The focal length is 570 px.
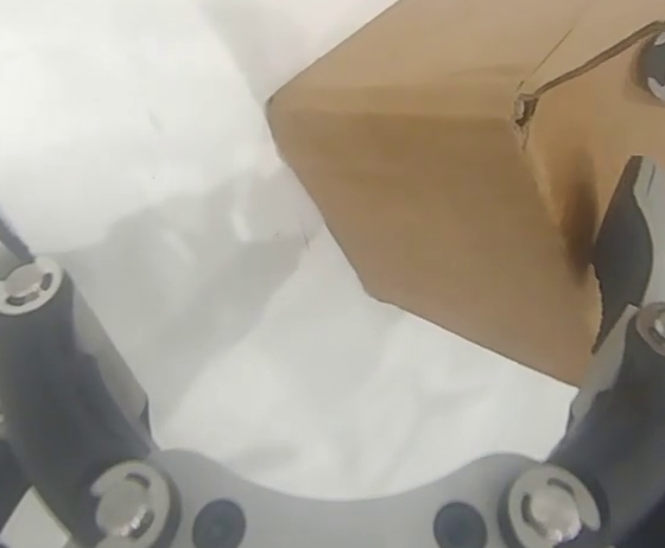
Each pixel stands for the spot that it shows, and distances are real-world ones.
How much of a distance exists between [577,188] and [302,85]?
72 millimetres

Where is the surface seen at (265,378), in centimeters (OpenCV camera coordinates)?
(-2.0, 3.0, 17.8)

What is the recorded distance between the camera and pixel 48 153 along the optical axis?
125 mm

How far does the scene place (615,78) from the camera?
123 mm

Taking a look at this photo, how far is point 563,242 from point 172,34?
0.102 m

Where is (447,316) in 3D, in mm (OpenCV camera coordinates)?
(32, 11, 162)

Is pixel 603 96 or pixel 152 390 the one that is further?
pixel 152 390

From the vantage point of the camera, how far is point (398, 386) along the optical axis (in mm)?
213

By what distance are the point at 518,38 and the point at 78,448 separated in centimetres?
9.8

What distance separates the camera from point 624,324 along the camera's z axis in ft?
0.288

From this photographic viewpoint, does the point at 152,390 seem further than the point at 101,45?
Yes

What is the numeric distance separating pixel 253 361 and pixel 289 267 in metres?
0.028

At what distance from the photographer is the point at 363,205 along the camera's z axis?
0.483ft

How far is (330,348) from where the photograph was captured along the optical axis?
190mm

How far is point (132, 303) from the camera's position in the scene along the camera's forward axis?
0.482 feet

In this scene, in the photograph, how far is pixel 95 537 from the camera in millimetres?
65

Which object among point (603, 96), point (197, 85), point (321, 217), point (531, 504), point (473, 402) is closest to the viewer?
point (531, 504)

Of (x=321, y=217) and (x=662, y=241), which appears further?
(x=321, y=217)

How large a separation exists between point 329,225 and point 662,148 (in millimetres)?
93

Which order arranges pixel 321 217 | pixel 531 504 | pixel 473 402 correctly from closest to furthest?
pixel 531 504
pixel 321 217
pixel 473 402

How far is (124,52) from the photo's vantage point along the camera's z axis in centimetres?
12.7

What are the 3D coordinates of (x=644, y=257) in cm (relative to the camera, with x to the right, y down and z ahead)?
(5.2, -0.2, 9.5)

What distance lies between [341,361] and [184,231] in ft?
0.234
